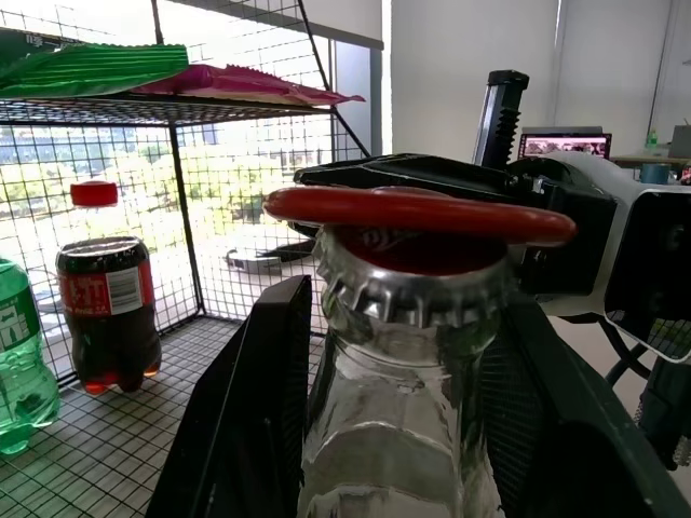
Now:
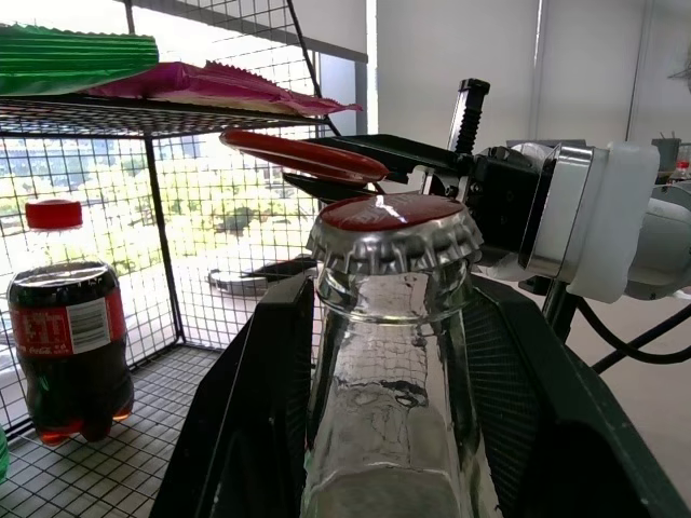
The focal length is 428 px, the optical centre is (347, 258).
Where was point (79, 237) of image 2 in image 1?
[114, 215]
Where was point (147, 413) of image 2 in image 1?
[173, 371]
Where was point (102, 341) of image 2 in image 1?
[135, 305]
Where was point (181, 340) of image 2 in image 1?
[202, 312]
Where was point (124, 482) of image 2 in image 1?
[156, 424]
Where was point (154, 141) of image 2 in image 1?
[178, 129]
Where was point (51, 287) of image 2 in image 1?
[93, 257]
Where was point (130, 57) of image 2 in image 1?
[166, 63]
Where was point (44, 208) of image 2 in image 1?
[86, 188]
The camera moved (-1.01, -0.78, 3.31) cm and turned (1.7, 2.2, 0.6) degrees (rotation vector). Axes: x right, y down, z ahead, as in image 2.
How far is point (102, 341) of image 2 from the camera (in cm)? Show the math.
Match in image 1: (135, 305)
Lens distortion: small
Without the rotation = (135, 305) rotated by (-1.7, -2.2, -0.6) degrees = (114, 321)
Shift in y = 321 - 341 = -20 px
Pixels from centre = 321 - 258 = 63 px
Depth = (focal length * move down - pixels from centre * move ahead) / shift = (428 * (-0.78) - 63 * 3.31) / (-20) = (-333.84 - 208.53) / (-20) = -542.37 / (-20) = 27.1 cm
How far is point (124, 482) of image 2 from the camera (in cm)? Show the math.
Match in image 1: (156, 424)
Lens distortion: small
Without the rotation = (156, 424) rotated by (-1.7, -2.2, -0.6) degrees = (135, 444)
Shift in y = 444 - 482 = -38 px
Pixels from centre = 444 - 258 = 186 px
Depth = (focal length * move down - pixels from centre * move ahead) / shift = (428 * (-0.78) - 186 * 3.31) / (-38) = (-333.84 - 615.66) / (-38) = -949.5 / (-38) = 25.0 cm
